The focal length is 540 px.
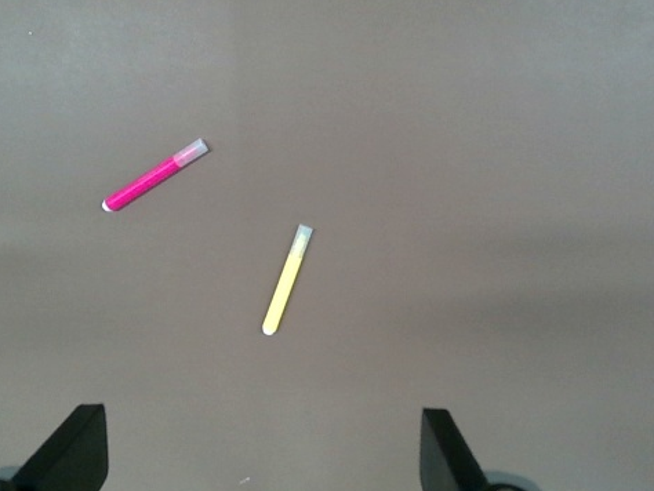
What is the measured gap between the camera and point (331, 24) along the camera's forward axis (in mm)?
539

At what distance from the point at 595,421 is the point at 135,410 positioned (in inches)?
21.56

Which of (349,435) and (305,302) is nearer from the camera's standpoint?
(305,302)

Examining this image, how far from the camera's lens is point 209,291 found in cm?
60.7

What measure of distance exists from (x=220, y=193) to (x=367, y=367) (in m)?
0.262

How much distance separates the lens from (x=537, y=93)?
0.556 metres

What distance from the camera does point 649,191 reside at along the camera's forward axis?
58.1cm

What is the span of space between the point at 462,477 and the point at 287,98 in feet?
1.605

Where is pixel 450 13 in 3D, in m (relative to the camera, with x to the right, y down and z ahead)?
(0.125, -0.236, 0.537)

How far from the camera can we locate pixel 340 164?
573 mm

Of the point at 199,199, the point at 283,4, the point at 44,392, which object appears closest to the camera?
the point at 283,4

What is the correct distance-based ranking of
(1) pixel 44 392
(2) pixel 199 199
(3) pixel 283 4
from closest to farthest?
(3) pixel 283 4, (2) pixel 199 199, (1) pixel 44 392

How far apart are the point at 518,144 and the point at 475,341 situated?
22.6cm

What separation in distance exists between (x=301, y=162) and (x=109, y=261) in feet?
0.808

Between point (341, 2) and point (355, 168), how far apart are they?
17.1 cm

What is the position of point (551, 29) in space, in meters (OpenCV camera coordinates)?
(0.228, -0.220, 0.541)

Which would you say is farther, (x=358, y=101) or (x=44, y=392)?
(x=44, y=392)

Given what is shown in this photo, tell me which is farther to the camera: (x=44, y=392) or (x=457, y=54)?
(x=44, y=392)

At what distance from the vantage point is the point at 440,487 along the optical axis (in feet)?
0.429

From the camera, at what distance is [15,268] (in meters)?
0.600

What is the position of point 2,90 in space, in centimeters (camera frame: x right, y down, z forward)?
(-35.1, -16.8, 55.2)

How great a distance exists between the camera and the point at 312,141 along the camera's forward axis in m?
0.567

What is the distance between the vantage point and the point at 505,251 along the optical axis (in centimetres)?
59.7
